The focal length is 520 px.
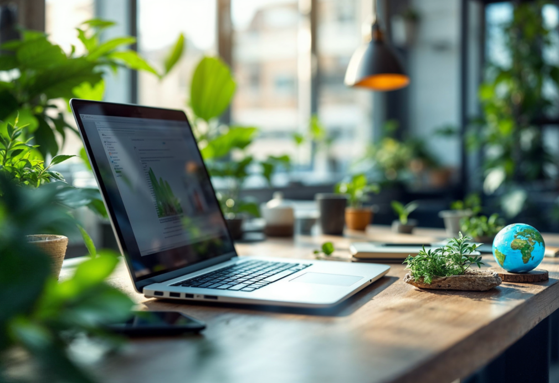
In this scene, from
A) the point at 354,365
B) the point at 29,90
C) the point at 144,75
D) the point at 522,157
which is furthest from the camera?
the point at 522,157

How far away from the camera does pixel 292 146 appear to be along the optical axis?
164 inches

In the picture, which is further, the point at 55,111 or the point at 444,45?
the point at 444,45

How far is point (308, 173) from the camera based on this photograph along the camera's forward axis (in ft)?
14.4

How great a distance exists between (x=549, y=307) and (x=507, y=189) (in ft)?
10.3

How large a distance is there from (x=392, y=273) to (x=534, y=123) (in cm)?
324

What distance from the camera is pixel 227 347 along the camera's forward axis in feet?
1.85

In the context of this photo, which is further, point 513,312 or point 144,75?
point 144,75

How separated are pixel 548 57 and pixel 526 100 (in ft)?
2.33

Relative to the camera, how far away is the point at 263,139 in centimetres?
400

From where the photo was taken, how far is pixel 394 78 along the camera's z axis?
6.62 feet

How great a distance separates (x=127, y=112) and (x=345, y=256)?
0.58m

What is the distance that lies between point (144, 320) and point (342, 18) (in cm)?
439

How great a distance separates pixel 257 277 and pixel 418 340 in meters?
0.34

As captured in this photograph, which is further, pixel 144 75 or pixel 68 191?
pixel 144 75

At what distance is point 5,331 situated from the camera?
0.40 meters

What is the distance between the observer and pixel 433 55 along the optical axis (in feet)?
16.9

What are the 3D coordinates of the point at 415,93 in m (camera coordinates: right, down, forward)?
(1.39, -1.00, 5.30)

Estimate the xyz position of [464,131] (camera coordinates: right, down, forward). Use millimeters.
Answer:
(1697, -554, 4750)

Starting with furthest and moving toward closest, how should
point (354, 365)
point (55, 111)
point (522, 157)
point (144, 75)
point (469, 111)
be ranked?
1. point (469, 111)
2. point (522, 157)
3. point (144, 75)
4. point (55, 111)
5. point (354, 365)

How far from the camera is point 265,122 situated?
13.1ft

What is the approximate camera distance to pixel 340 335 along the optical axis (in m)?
0.60

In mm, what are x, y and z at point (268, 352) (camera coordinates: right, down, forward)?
(-11, 170, 545)
